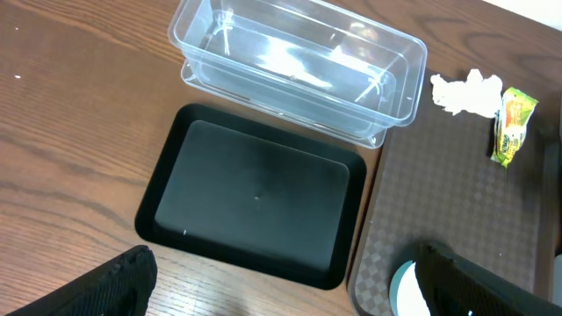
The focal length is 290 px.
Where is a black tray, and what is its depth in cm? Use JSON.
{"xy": [252, 198], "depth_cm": 39.9}
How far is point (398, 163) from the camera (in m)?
0.443
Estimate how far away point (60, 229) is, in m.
0.360
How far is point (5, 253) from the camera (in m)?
0.346
